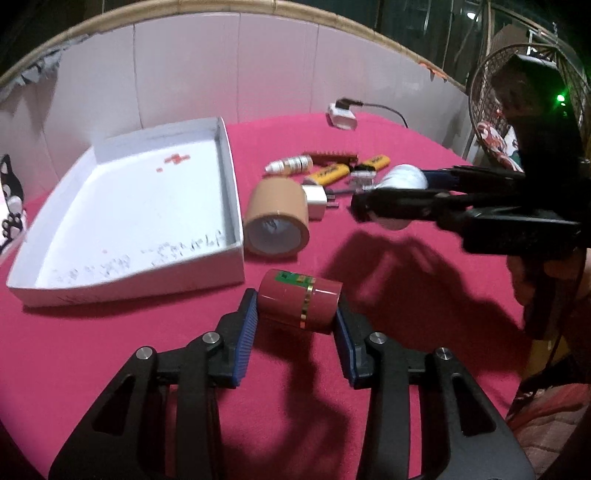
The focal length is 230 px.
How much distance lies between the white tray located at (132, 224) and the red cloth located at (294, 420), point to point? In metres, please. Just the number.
0.223

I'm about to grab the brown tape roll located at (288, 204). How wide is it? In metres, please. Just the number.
0.045

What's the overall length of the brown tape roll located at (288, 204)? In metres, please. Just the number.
0.064

